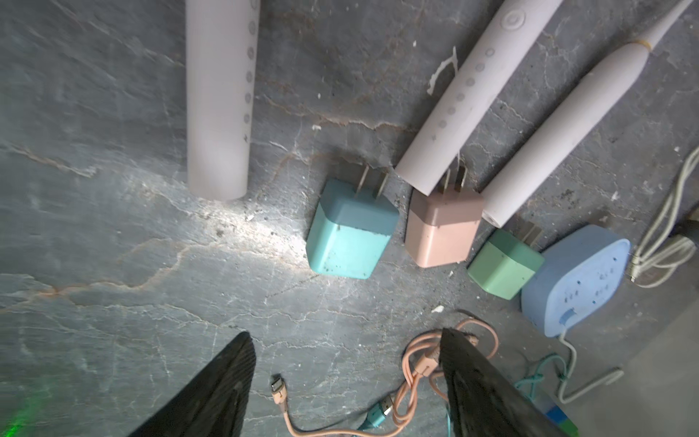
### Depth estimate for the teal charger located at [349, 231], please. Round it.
About 0.13 m.

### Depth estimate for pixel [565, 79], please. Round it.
About 0.17 m.

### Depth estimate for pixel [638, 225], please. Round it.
About 0.28 m.

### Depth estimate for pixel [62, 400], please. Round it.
About 0.15 m.

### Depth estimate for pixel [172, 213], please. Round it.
About 0.13 m.

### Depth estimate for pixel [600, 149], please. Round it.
About 0.21 m.

